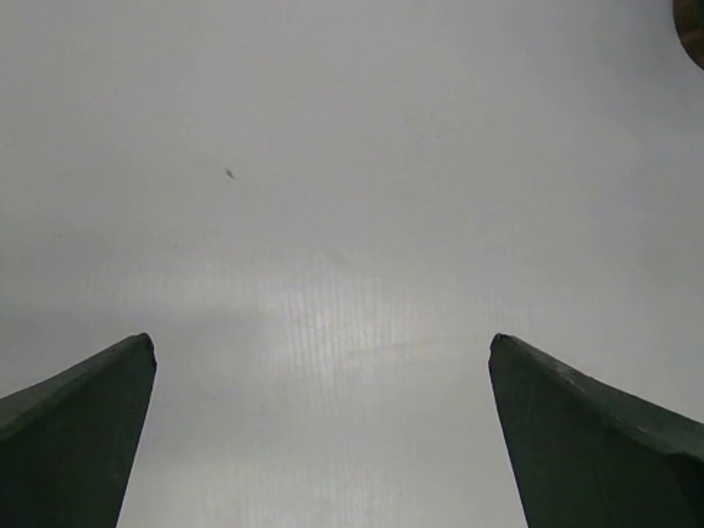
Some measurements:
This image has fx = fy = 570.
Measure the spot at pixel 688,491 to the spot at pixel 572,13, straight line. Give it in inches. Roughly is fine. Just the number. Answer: 16
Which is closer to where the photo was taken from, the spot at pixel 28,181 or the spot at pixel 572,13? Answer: spot at pixel 28,181
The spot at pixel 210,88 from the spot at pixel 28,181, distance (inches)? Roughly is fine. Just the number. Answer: 4
